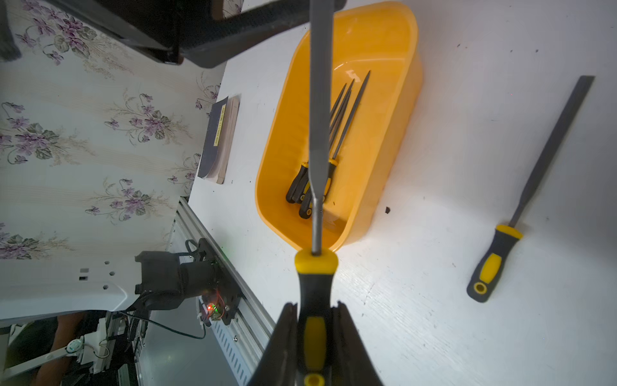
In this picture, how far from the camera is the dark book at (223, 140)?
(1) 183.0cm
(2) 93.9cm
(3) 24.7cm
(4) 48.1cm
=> (4) 48.1cm
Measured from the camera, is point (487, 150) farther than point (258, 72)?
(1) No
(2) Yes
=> (1) No
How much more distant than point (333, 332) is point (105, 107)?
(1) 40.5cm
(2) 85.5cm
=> (1) 40.5cm
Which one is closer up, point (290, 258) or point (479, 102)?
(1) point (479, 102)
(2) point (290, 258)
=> (1) point (479, 102)
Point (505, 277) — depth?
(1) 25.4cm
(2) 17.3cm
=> (2) 17.3cm
